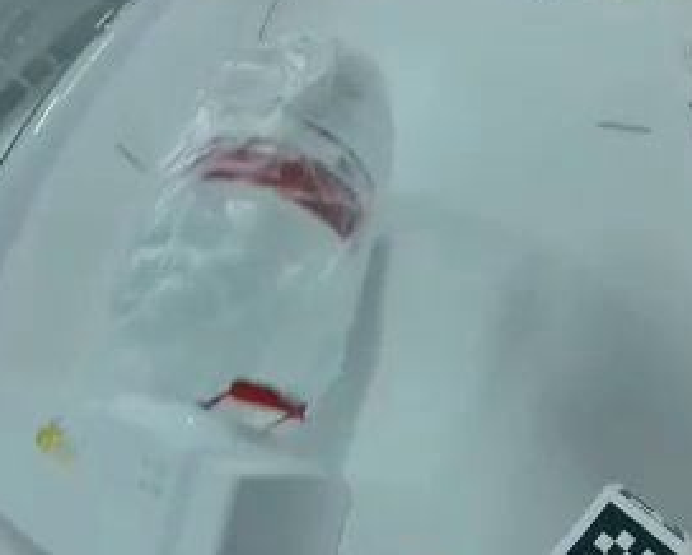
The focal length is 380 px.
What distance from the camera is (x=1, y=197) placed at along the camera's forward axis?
0.628 metres

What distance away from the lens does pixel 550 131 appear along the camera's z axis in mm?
591

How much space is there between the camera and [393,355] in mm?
478

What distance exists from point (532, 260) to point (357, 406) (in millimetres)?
293

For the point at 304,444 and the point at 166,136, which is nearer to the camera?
the point at 304,444

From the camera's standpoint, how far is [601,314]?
0.423 metres

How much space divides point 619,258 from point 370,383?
35.8cm

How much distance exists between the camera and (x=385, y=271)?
54.8 cm

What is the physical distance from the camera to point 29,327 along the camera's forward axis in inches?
23.60

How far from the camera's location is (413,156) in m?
0.645

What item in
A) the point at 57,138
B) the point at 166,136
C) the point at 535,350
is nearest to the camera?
the point at 535,350

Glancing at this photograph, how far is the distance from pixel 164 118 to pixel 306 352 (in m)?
0.810

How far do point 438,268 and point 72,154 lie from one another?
0.773 metres

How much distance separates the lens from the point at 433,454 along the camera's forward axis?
1.303ft

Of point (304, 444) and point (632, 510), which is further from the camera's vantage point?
point (304, 444)

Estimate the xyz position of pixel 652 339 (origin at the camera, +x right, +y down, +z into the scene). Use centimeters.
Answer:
(35.8, 4.8, 38.8)

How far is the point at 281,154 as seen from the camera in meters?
0.362

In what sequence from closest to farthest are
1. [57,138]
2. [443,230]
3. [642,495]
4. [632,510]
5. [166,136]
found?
[632,510]
[642,495]
[443,230]
[57,138]
[166,136]

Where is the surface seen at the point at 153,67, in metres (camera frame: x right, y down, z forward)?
(-0.454, -0.548, 0.904)

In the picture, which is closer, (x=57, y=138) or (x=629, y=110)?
(x=629, y=110)

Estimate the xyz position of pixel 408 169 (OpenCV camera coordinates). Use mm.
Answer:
(98, -174, 635)

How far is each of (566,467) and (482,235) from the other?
1.031 feet

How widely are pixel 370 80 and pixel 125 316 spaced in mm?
372
